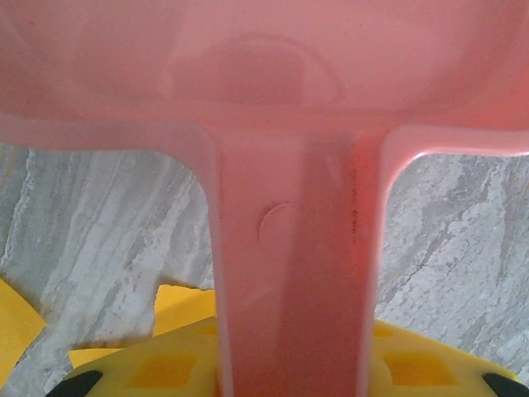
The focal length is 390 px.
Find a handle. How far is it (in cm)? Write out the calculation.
Pixel: (298, 202)
Edge pixels: (215, 279), (375, 279)
Span in the image = 375 − 215 = 160 px
Actual span ≈ 2.4 cm
Depth = focal length × actual span / span in the image = 390 × 2.4 / 160 = 5.8 cm
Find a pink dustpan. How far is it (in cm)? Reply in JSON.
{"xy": [294, 76], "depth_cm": 9.5}
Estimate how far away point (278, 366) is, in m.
0.06
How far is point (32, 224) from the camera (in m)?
0.12
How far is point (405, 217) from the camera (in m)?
0.14
